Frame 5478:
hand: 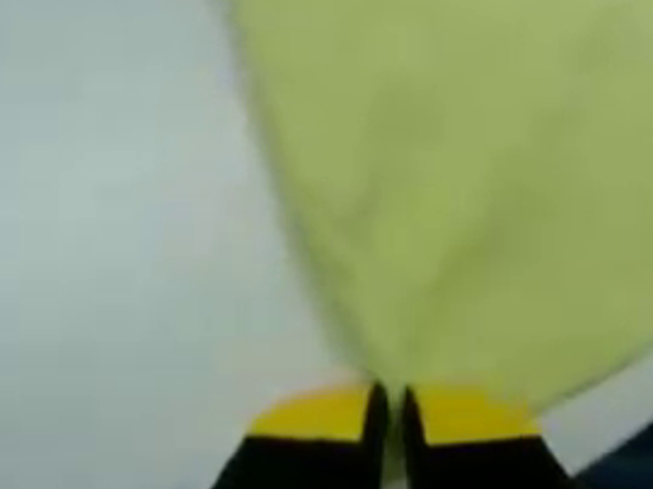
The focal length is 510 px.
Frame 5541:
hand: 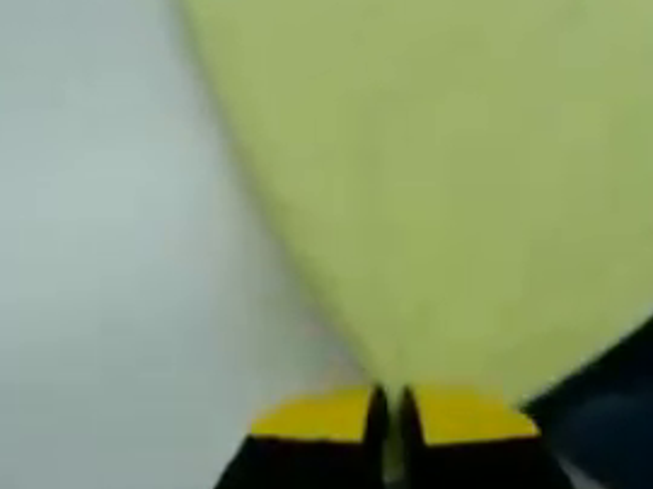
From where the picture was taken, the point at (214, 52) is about 17.4 cm away.
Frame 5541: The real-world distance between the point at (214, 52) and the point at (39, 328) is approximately 11.5 cm.
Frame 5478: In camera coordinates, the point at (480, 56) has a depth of 16.1 cm.
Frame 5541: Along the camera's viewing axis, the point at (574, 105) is 17.6 cm out.
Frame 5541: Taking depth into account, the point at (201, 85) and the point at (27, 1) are 9.5 cm apart.
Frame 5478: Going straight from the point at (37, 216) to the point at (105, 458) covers 6.5 cm.
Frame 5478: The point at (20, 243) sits 12.2 cm from the camera.
